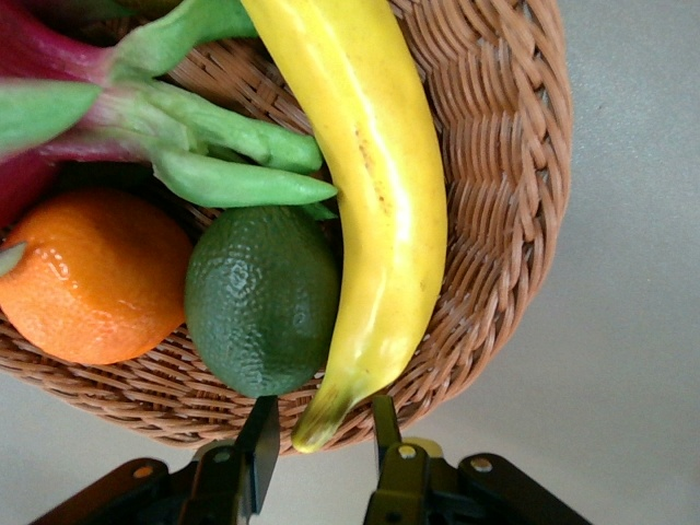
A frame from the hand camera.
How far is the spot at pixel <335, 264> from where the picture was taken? 16.6 centimeters
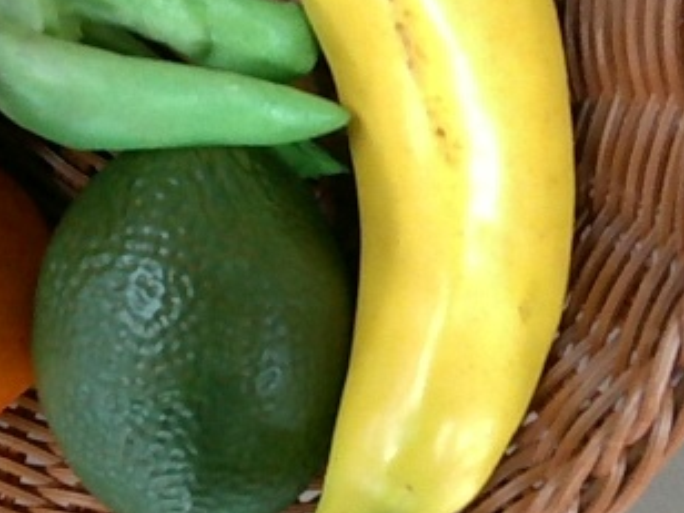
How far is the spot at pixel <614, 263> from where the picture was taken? 15.9 centimeters
